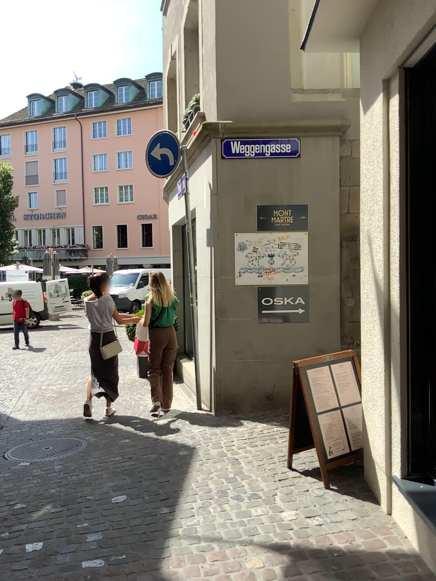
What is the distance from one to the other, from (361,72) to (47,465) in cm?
372

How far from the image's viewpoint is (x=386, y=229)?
2.79 meters

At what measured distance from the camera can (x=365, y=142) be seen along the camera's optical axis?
3020 mm

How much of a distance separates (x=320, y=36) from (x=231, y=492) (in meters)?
3.11

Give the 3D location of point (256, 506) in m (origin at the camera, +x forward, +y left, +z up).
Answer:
(2.98, -0.23, -1.34)

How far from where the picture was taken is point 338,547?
2.51 metres

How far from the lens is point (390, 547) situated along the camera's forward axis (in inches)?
97.8

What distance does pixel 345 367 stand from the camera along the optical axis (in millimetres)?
3500

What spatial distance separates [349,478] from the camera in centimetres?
327

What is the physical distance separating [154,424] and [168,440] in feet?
1.87

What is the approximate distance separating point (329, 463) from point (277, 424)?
4.87 feet

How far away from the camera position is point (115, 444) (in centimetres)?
432

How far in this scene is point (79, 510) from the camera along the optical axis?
308 centimetres

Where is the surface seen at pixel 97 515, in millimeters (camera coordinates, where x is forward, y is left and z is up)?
(3004, 755, -1411)

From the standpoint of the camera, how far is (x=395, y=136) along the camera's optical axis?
266 cm

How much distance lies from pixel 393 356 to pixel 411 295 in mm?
379

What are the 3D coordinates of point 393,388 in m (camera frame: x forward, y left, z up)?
(2.71, -0.98, -0.56)
